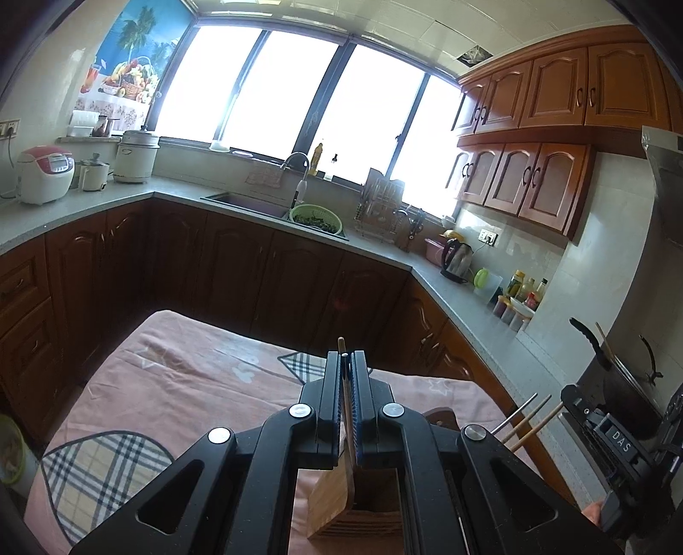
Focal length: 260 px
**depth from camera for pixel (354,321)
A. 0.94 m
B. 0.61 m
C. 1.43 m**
C

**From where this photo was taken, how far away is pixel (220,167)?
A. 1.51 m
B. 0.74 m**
A

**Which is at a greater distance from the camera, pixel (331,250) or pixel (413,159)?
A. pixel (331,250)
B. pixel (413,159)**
B

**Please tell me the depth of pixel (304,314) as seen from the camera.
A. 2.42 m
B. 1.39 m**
B

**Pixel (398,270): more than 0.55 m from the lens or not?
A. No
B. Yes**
B

